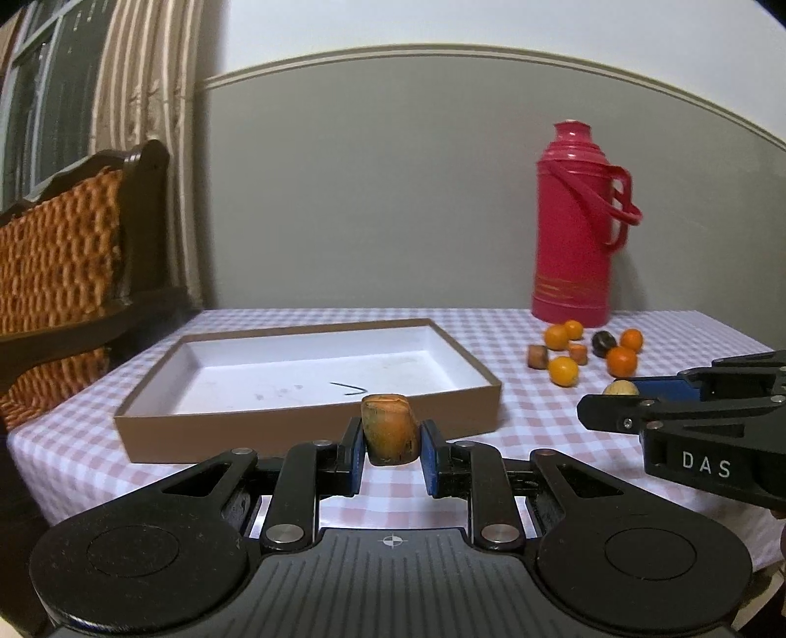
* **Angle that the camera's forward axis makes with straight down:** 74 deg
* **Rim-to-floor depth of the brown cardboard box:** 4.4cm
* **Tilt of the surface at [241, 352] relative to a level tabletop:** 86 deg
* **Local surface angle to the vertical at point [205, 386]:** 89 deg
